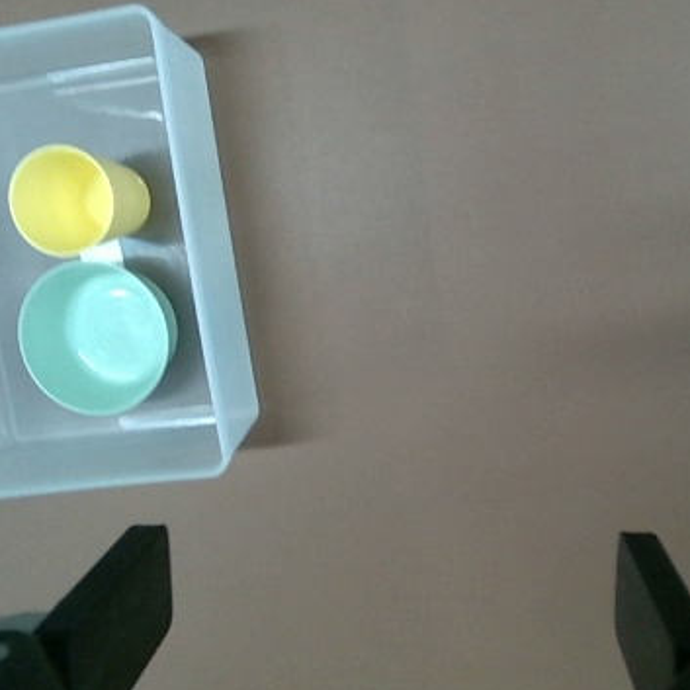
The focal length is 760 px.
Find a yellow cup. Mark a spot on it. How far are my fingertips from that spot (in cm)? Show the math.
Where the fingertips would meet: pixel (396, 572), depth ~ 16.4 cm
Yellow cup: pixel (75, 200), depth ~ 58.0 cm
Forward = object depth - fingertip depth = 58.0 - 16.4 = 41.6 cm
Right of the fingertips ~ -27.4 cm
Down from the fingertips ~ -12.8 cm
Straight-line distance = sqrt(forward**2 + right**2 + down**2) = sqrt(41.6**2 + (-27.4)**2 + (-12.8)**2) = 51.4 cm
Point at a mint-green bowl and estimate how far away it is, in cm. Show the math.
Location: (96, 327)
Opposite edges: (22, 305), (164, 369)
Span in the image = sqrt((164 - 22)**2 + (369 - 305)**2) = 156 px
Physical span ~ 11.8 cm
Distance = focal length * physical span / span in the image = 760 * 11.8 / 156 = 57.5 cm
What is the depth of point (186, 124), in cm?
53.7
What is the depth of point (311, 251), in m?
0.604
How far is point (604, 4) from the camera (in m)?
0.566
